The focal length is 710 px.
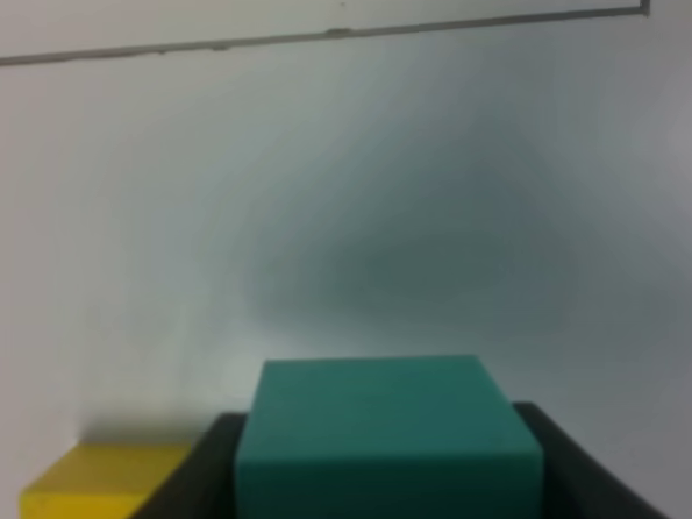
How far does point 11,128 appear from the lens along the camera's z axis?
0.23 meters

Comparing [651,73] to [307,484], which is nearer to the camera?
[307,484]

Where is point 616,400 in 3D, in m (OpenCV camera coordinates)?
(0.084, 0.044, 0.221)

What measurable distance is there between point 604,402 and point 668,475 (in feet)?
0.45

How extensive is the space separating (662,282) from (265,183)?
126 millimetres

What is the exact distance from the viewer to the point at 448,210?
222 mm

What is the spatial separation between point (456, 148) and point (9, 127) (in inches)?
5.57

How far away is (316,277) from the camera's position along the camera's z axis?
22.5 centimetres

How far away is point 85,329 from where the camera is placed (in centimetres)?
23.0

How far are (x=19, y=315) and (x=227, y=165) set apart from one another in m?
0.08

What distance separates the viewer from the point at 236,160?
0.23 metres

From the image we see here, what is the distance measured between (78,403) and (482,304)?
0.13m

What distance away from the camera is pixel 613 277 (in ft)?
0.72

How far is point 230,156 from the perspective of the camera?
225mm

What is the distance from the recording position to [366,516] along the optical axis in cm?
10.6

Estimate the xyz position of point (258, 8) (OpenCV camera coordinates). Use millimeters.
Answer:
(-27, -78, 223)

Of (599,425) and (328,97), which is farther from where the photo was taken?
(328,97)

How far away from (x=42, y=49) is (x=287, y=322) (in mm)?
116

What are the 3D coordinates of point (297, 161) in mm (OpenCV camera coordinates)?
(-15, -31, 224)

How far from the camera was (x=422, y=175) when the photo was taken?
8.73 inches

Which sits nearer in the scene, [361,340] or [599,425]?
[599,425]
